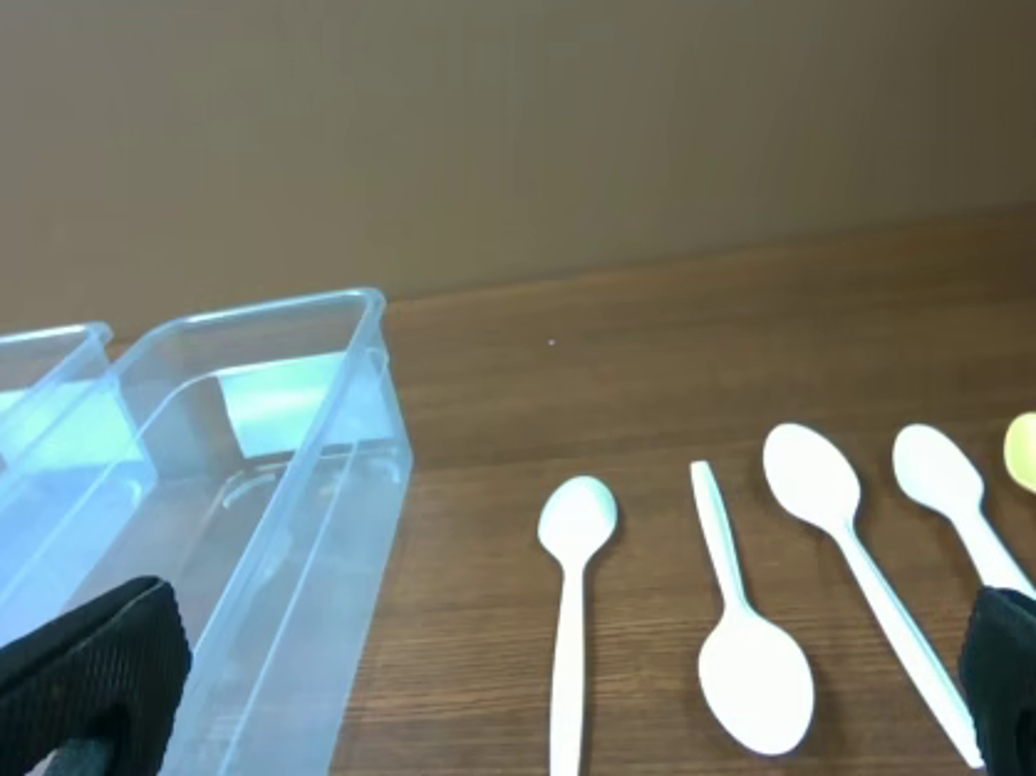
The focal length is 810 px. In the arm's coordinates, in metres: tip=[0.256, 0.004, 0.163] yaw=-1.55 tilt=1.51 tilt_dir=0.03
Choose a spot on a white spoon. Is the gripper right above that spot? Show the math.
White spoon: pixel (759, 690)
Where the gripper would land: below the image
Offset right in the image ≈ 0.033 m
Offset up in the image ≈ 0.114 m
Image right, in the arm's axes = (cos(yaw), sin(yaw)) = (cos(-1.55), sin(-1.55)) = (0.021, -1.000)
Image up, in the arm's axes = (-sin(yaw), cos(yaw)) = (1.000, 0.021)
Move = offset right · image right + offset up · image up = 0.033 · (0.021, -1.000) + 0.114 · (1.000, 0.021) = (0.115, -0.031) m
Goal = tip + move = (0.256, 0.004) + (0.115, -0.031) = (0.371, -0.027) m
Distance to move = √(0.115² + (-0.031)²) = 0.119 m
Lined up (within 0.02 m)? 0.119 ≥ 0.02, so no
